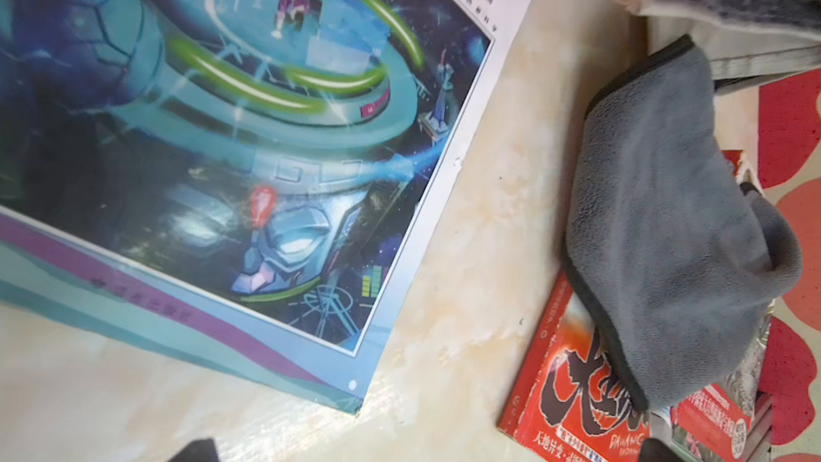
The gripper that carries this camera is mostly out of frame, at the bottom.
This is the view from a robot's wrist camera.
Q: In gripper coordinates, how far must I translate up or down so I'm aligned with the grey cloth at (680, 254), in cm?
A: Down by 7.9 cm.
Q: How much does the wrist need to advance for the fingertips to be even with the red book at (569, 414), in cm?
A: 12.4 cm.
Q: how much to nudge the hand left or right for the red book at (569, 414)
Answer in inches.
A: Right by 3.5 in.
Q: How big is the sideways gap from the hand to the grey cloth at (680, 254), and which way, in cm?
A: Right by 18.6 cm.
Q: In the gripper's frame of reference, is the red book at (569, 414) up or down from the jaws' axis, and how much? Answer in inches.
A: Down by 5.4 in.
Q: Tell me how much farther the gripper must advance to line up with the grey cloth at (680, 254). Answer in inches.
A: 8.1 in.
